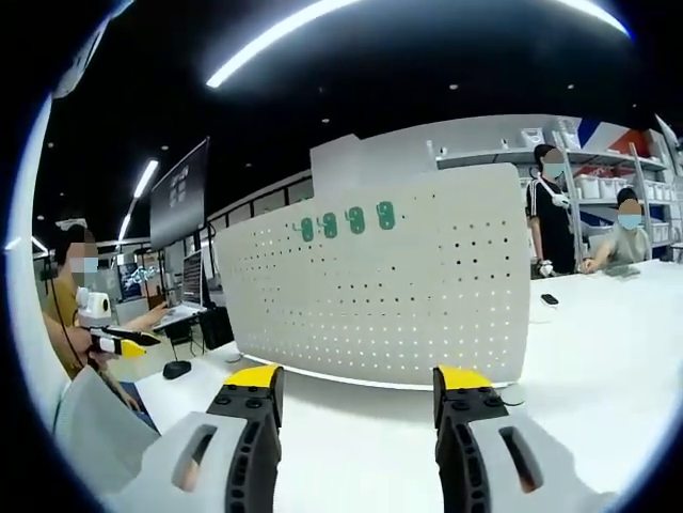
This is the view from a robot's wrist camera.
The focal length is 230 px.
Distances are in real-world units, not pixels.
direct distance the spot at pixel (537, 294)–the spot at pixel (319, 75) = 2.481 m
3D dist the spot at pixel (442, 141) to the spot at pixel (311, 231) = 2.777 m
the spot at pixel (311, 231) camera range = 0.414 m
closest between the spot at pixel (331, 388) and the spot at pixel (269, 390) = The spot at pixel (269, 390)
